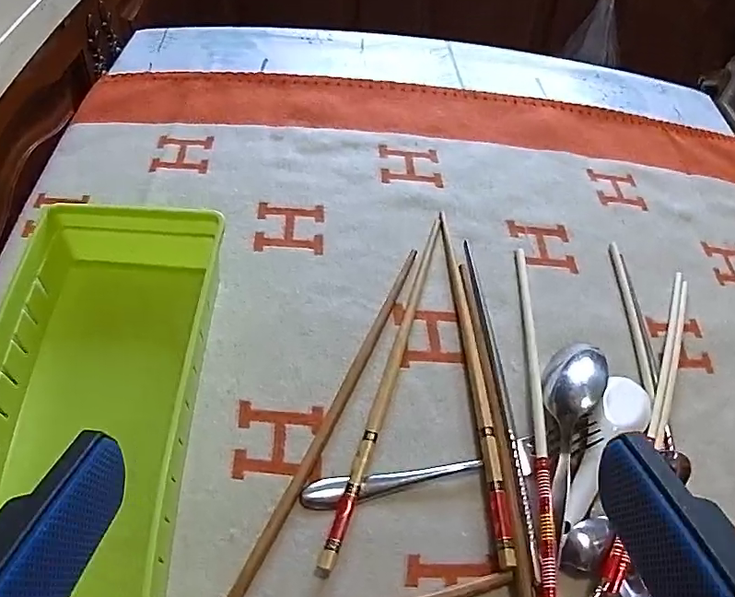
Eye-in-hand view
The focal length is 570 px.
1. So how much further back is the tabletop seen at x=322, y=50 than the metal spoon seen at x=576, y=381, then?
It's 20.8 centimetres farther away.
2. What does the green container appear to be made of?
The green container appears to be made of plastic.
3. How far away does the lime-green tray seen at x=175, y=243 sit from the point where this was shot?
About 32.6 centimetres from the camera.
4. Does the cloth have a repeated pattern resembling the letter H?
Yes, the cloth has a repeated pattern resembling the letter H.
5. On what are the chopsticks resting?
On the patterned cloth
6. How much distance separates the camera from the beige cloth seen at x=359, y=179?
Approximately 40.4 centimetres.
